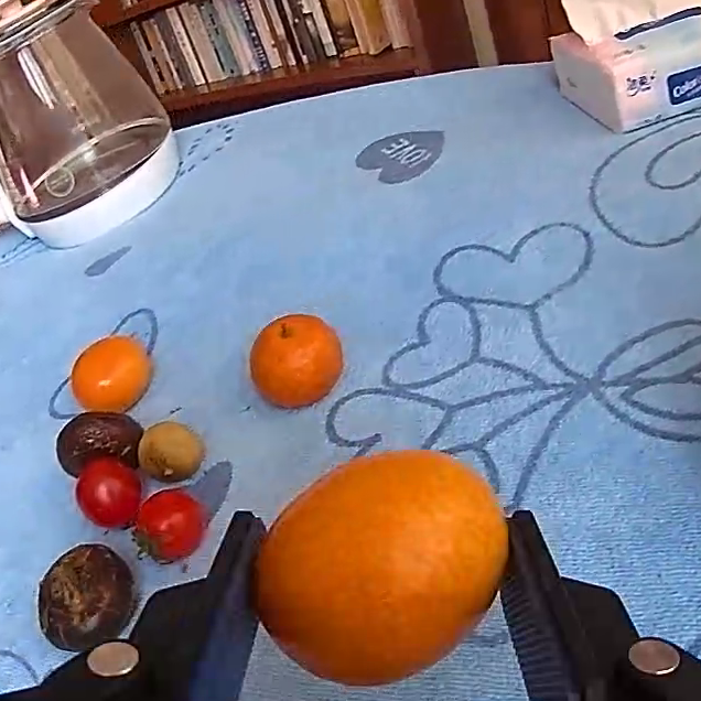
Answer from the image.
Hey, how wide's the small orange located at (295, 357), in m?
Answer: 0.04 meters
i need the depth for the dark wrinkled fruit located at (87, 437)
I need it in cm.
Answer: 26 centimeters
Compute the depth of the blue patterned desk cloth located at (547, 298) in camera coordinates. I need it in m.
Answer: 0.29 meters
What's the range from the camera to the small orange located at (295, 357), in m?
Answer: 0.27 meters
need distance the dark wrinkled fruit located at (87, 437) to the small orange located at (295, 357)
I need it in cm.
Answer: 9 centimeters
